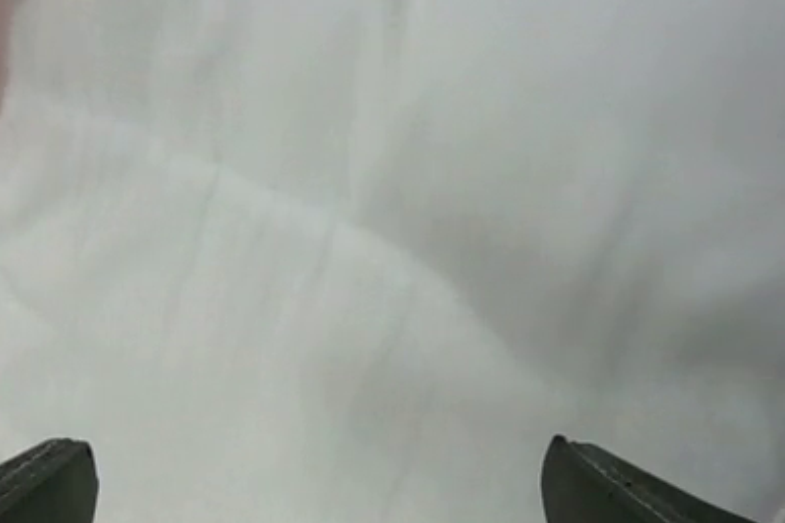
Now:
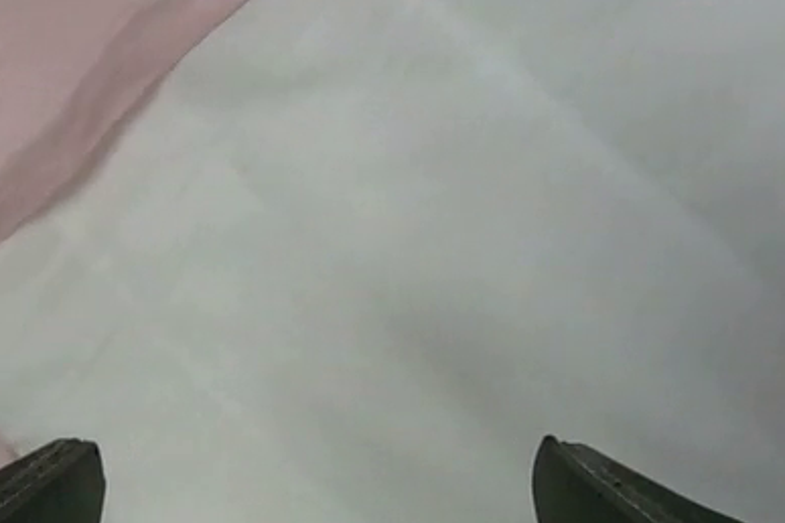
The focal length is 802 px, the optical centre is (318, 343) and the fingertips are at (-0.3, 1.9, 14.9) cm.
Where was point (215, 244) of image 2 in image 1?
[37, 362]
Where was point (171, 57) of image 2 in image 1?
out of view
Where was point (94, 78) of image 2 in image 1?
out of view
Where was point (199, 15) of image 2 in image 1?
out of view
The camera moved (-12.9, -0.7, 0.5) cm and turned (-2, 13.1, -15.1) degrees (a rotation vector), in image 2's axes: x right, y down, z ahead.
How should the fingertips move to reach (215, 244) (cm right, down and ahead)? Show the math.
Same point in image 1: (37, 362)
Lens distortion: small
With the camera's turn undone = (37, 362) rotated by (2, -13.1, 15.1) degrees = (-180, 226)
Shift in x = -180 - 215 = -395 px
Pixels from centre = -180 - 318 = -498 px
Depth = (focal length * move right - pixels from centre * move ahead) / shift = (802 * (-12.9) - (-498) * 0.5) / (-395) = (-10345.8 - (-249)) / (-395) = -10096.8 / (-395) = 25.6 cm
Right of the camera = (x - centre x) * depth / focal length = (215 - 318) * 25.6 / 802 = -3.3 cm
Down from the camera = (y - centre y) * depth / focal length = (244 - 343) * 25.6 / 802 = -3.2 cm
Offset = (right, down, depth) - fingertips = (-3.3, -3.2, 25.6) - (-0.3, 1.9, 14.9) = (-3.0, -5.1, 10.7) cm
Is that point where the fingertips would close? no
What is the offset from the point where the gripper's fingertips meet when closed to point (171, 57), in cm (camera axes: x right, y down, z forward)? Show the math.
Same point in image 1: out of view, so can't triangulate
Depth by eye: about 23.0 cm
Right of the camera = (x - centre x) * depth / focal length = (171 - 318) * 23.0 / 802 = -4.2 cm
Down from the camera = (y - centre y) * depth / focal length = (57 - 343) * 23.0 / 802 = -8.2 cm
Offset = (right, down, depth) - fingertips = (-4.2, -8.2, 23.0) - (-0.3, 1.9, 14.9) = (-3.9, -10.1, 8.1) cm
Is that point where the fingertips would close? no
